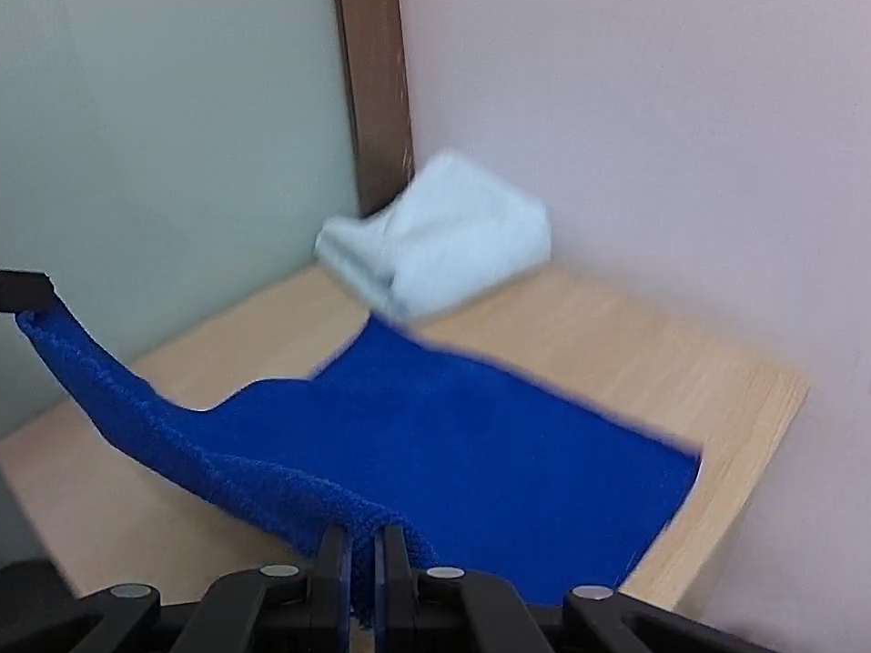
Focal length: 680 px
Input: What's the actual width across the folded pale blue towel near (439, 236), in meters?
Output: Approx. 0.162 m.
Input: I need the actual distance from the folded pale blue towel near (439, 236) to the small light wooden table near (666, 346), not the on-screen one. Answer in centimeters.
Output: Approx. 18.5 cm.
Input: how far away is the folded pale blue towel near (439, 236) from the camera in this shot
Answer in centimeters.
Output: Approx. 49.9 cm.
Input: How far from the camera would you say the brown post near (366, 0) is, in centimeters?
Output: Approx. 51.9 cm.
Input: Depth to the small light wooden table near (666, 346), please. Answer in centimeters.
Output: Approx. 44.8 cm.
